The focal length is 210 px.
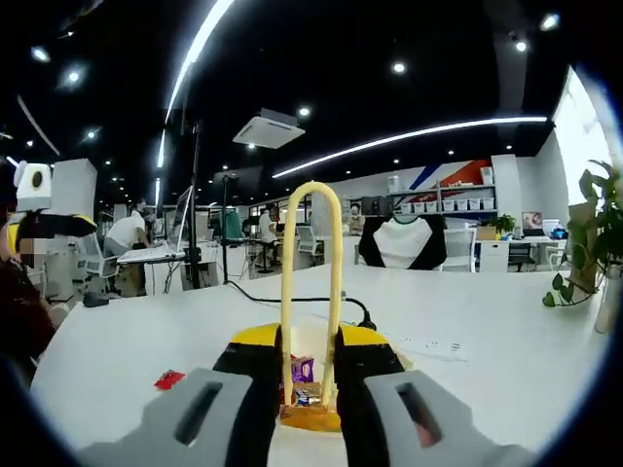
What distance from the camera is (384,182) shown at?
5.143 metres

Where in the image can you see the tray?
(310, 416)

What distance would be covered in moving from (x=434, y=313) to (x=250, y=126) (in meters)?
3.161

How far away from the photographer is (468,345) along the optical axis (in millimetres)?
209

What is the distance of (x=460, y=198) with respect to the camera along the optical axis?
3.602m

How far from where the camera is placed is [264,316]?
0.423 m

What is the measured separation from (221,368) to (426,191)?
513.8 centimetres

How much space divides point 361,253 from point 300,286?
19.71 inches

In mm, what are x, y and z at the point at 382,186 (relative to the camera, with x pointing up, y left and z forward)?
(1246, -1959, 5197)

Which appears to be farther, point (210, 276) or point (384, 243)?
point (210, 276)

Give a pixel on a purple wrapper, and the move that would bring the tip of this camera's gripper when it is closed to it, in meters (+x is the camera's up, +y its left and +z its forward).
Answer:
(302,369), offset (-0.085, 0.019, 0.049)

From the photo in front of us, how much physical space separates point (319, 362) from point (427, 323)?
9.11 inches

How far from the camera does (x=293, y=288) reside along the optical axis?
25.42 inches

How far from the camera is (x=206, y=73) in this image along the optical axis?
1.696m

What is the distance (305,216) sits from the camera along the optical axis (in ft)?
21.880

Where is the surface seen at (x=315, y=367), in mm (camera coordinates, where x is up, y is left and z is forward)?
(-180, -8, 230)

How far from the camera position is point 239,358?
0.067 meters

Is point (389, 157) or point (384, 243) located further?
point (389, 157)

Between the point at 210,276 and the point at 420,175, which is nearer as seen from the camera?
the point at 210,276
